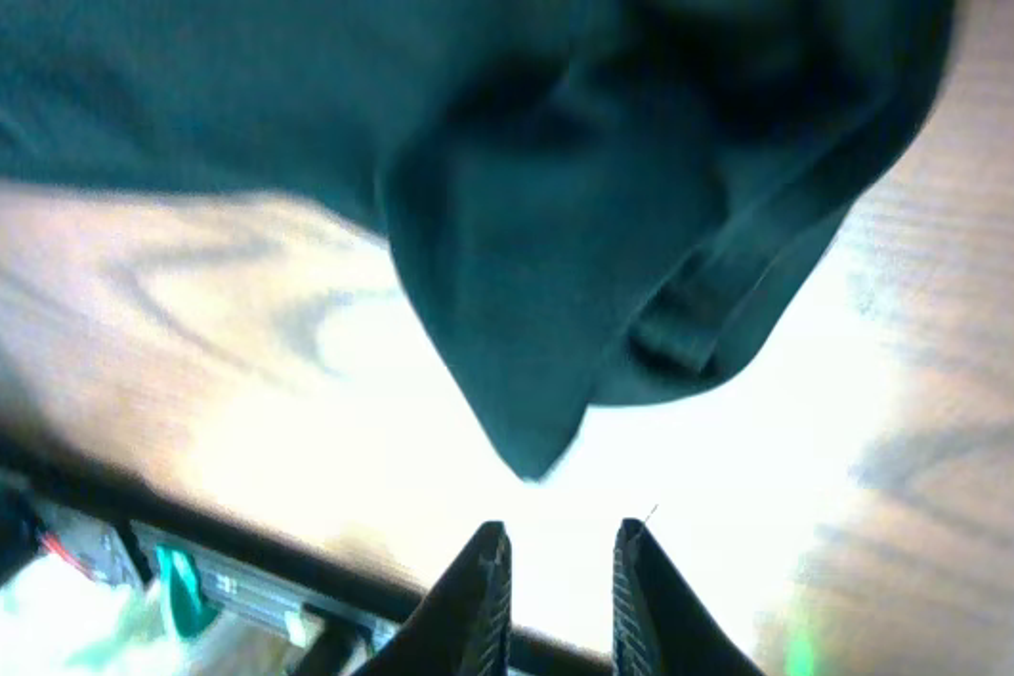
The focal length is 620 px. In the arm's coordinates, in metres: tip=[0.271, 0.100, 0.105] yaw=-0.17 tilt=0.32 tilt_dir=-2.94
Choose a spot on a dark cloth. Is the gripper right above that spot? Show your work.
Dark cloth: at (443, 142)
Where the gripper would land: (663, 301)
Offset right in the picture ≈ -0.063 m
Offset up in the picture ≈ 0.038 m
Picture right, in the arm's axes = (cos(yaw), sin(yaw)) = (cos(-0.17), sin(-0.17)) = (0.986, -0.169)
Picture up, in the arm's axes = (-sin(yaw), cos(yaw)) = (0.169, 0.986)
Move = offset right × picture right + offset up × picture up = -0.063 × (0.986, -0.169) + 0.038 × (0.169, 0.986) = (-0.056, 0.048) m
Goal = tip + move = (0.271, 0.100) + (-0.056, 0.048) = (0.215, 0.148) m
Distance to move = √((-0.056)² + 0.048²) = 0.074 m
Lined up (within 0.02 m)? 0.074 ≥ 0.02, so no
